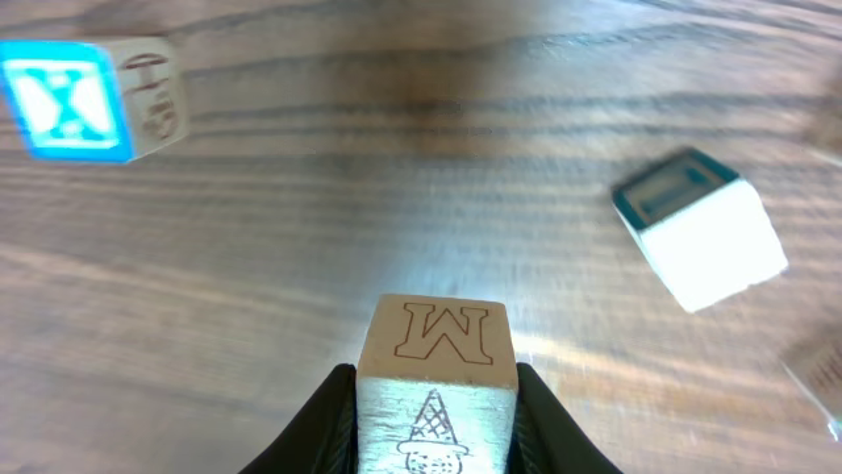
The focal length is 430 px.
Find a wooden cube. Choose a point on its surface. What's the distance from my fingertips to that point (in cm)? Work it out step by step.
Where the fingertips would meet: pixel (418, 389), depth ≈ 9.5 cm
Wooden cube: pixel (437, 373), depth ≈ 7.8 cm
Ahead = object depth − fingertip depth = 7.8 − 9.5 = -1.7 cm
Right of the fingertips ≈ 0.4 cm
Down from the fingertips ≈ -0.9 cm
Straight-line distance = √(ahead² + right² + down²) = √((-1.7)² + 0.4² + (-0.9)²) = 2.0 cm
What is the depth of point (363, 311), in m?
0.179
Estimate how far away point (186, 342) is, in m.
0.196
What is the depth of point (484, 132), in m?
0.139
